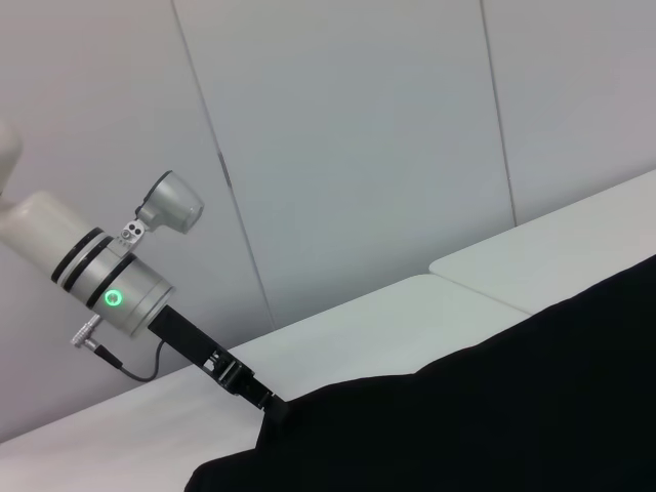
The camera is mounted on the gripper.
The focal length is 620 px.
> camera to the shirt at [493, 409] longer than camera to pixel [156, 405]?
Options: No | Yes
No
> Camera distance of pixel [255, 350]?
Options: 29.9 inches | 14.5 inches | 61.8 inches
29.9 inches
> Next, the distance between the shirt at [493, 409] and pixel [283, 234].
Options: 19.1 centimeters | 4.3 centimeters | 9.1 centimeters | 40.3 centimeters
40.3 centimeters
